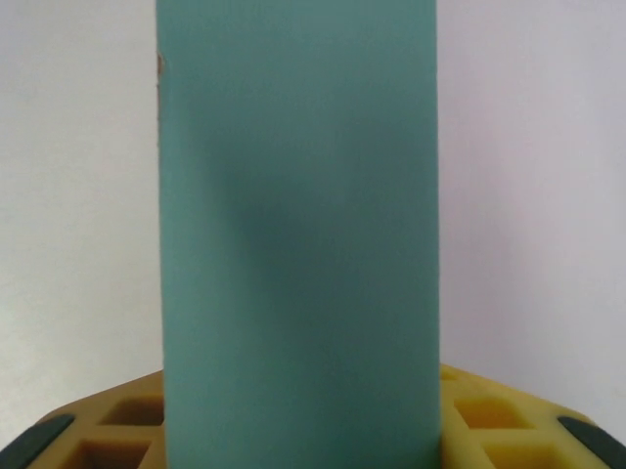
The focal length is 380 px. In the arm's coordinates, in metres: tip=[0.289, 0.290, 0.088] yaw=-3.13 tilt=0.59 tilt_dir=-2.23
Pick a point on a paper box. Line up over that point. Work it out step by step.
Paper box: pixel (298, 235)
Spot straight below the gripper: (253, 319)
Offset right in the picture ≈ -0.017 m (measured in the arm's xy plane; from this camera angle, the point appears right of the landing spot)
Offset up in the picture ≈ 0.035 m
Picture right, in the arm's axes = (cos(yaw), sin(yaw)) = (cos(-3.13), sin(-3.13)) = (-1.000, -0.012)
Picture up, in the arm's axes = (-sin(yaw), cos(yaw)) = (0.012, -1.000)
Move = offset right × picture right + offset up × picture up = -0.017 × (-1.000, -0.012) + 0.035 × (0.012, -1.000) = (0.017, -0.035) m
New position = tip + move = (0.289, 0.290) + (0.017, -0.035) = (0.306, 0.255) m
Length of the move = √(0.017² + (-0.035)²) = 0.039 m
Lined up before the move (within 0.02 m)? 0.039 ≥ 0.02, so no
